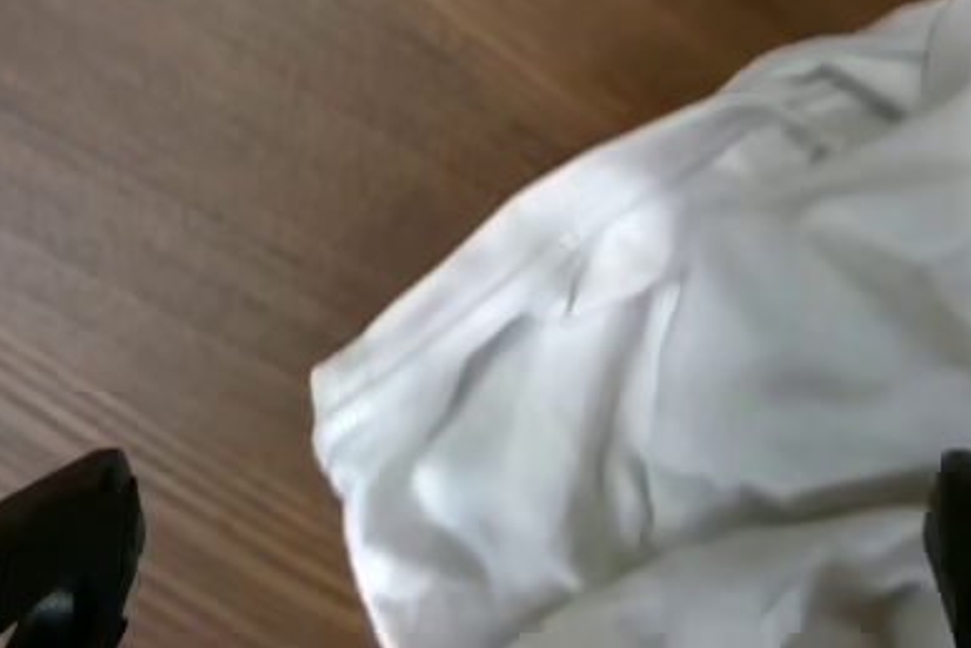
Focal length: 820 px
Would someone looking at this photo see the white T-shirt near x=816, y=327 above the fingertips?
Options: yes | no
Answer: yes
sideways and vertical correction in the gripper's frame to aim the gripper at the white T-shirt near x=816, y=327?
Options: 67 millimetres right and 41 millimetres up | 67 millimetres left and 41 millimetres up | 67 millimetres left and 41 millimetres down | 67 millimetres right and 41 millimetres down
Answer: 67 millimetres right and 41 millimetres down
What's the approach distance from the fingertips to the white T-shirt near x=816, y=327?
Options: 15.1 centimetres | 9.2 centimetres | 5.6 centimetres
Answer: 9.2 centimetres
